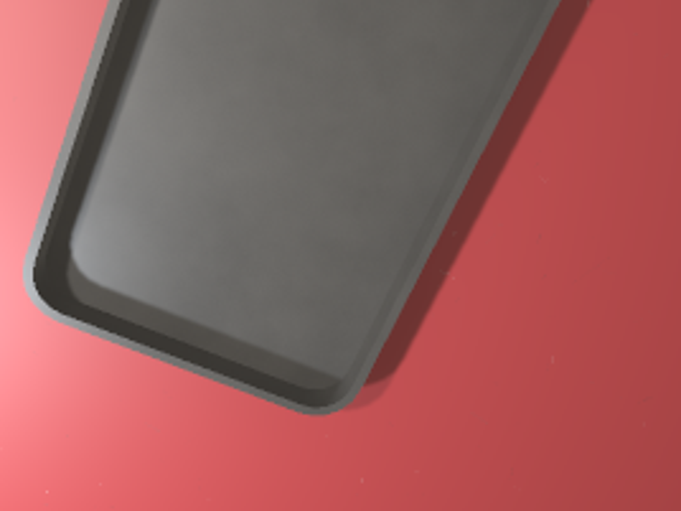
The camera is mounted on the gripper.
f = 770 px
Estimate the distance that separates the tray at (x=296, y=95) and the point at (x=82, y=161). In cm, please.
10.7
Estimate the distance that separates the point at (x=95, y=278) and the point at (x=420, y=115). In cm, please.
18.1
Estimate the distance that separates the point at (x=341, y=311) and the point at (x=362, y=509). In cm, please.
12.7
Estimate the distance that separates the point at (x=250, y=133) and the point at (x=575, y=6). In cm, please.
16.2
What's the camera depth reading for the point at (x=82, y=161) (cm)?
37.5
